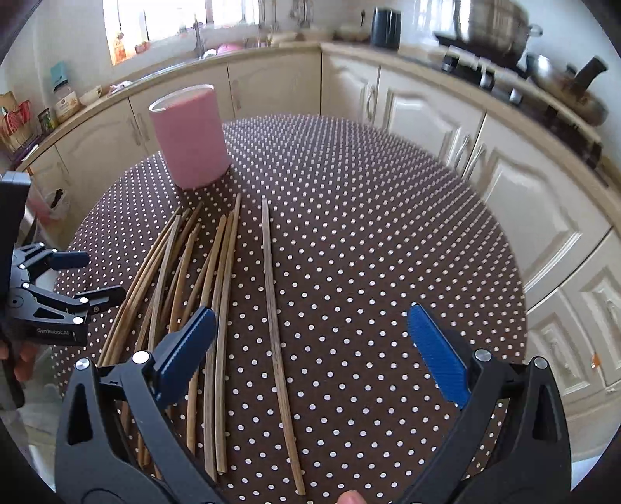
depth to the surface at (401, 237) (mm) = 201
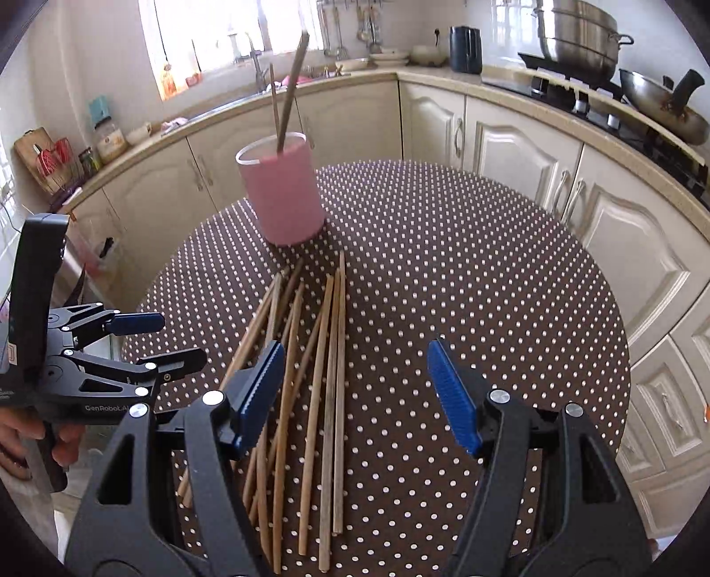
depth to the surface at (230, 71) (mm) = 1038
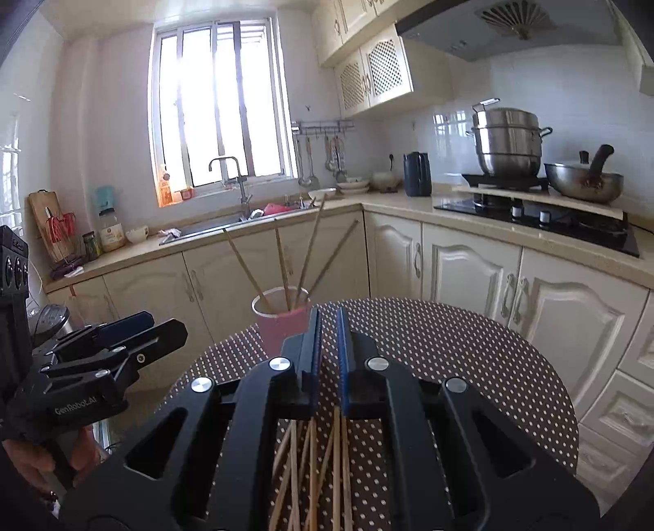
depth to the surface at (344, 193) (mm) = 1632
